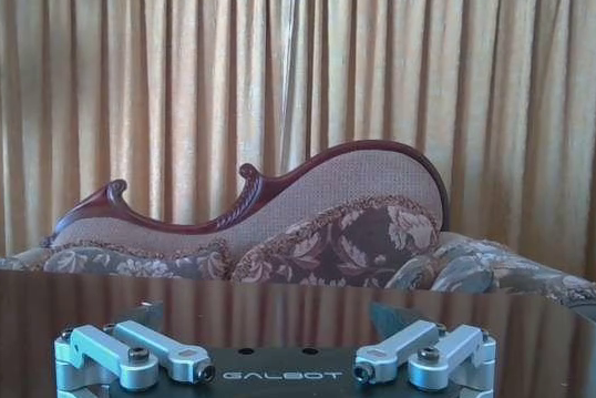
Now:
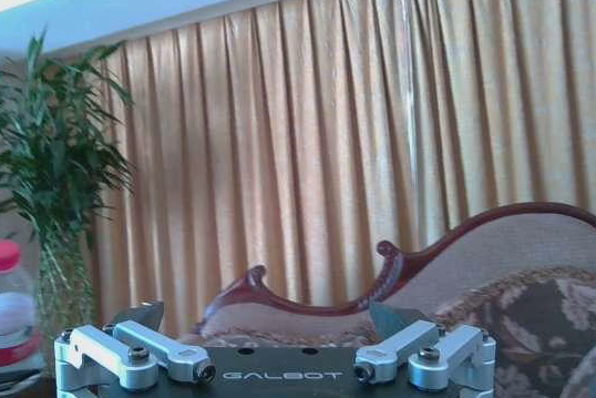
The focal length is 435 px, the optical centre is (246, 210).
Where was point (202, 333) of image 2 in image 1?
[52, 245]
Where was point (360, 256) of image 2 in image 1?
[224, 179]
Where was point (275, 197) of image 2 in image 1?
[144, 115]
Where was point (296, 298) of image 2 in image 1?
[157, 216]
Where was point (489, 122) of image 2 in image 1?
[355, 66]
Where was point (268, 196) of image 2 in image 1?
[137, 112]
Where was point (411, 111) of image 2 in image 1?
[288, 43]
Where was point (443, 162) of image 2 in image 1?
[311, 98]
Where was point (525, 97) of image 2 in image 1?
[389, 47]
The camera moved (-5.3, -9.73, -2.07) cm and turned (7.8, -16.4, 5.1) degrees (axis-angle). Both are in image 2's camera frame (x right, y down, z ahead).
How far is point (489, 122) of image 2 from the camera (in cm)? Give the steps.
Same point in image 1: (355, 66)
Lens distortion: small
Without the rotation = (355, 66) rotated by (-7.8, 16.4, -5.1) degrees = (482, 101)
Shift in y = 101 - 122 = -21 px
Pixels from centre = 101 - 210 = -109 px
Depth = (focal length * move down - pixels from centre * move ahead) / shift = (435 * (-9.73) - (-109) * (-2.07)) / (-21) = (-4232.55 - 225.63) / (-21) = -4458.18 / (-21) = 212.3 cm
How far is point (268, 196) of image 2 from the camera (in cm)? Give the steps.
Same point in image 1: (137, 112)
Lens distortion: small
Without the rotation = (137, 112) rotated by (-7.8, 16.4, -5.1) degrees = (259, 179)
Shift in y = 179 - 196 = -17 px
Pixels from centre = 179 - 210 = -31 px
Depth = (focal length * move down - pixels from centre * move ahead) / shift = (435 * (-9.73) - (-31) * (-2.07)) / (-17) = (-4232.55 - 64.17) / (-17) = -4296.72 / (-17) = 252.7 cm
